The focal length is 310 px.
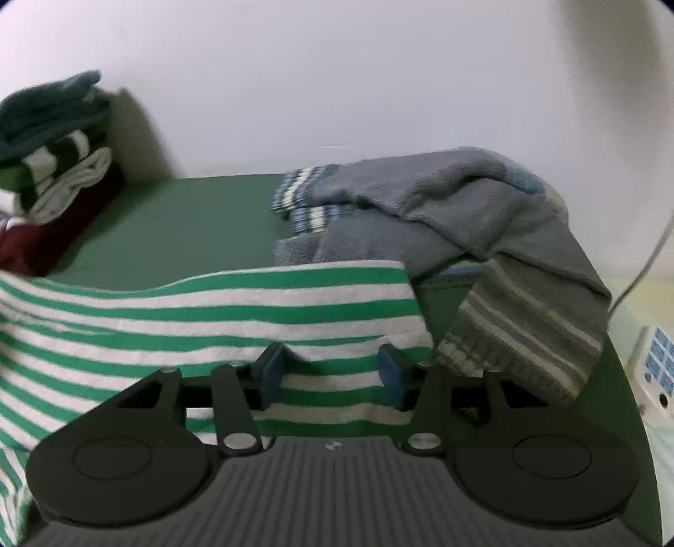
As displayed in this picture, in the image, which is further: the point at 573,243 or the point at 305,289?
the point at 573,243

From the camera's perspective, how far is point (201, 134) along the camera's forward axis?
1.077 ft

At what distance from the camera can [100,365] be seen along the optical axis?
14.8cm

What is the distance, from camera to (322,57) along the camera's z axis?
269mm

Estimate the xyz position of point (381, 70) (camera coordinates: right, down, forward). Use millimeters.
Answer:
(50, -211, 275)

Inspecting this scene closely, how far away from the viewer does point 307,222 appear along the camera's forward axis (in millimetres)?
241

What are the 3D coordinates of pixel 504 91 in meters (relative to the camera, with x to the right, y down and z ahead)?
(0.193, -0.204, 0.271)

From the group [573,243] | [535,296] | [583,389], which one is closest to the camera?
[583,389]

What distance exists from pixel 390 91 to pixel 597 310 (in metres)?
0.291

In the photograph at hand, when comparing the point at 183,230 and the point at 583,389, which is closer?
the point at 583,389

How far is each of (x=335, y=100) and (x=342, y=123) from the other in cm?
2.9

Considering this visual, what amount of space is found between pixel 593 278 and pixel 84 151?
51.8cm

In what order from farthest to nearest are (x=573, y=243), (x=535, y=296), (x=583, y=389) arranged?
(x=573, y=243) > (x=535, y=296) > (x=583, y=389)

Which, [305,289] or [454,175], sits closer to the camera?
[305,289]

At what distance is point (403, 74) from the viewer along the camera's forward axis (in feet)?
0.906

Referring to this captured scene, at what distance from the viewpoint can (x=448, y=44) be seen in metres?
0.247

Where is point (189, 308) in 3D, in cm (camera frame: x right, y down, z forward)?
(-8.6, 2.2, 17.3)

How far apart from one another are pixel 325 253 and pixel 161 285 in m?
0.132

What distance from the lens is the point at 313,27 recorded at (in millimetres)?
246

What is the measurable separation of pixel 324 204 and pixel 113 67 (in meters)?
0.337

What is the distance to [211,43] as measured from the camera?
255 millimetres

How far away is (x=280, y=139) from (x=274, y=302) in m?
0.239

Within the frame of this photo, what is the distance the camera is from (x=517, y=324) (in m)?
0.178
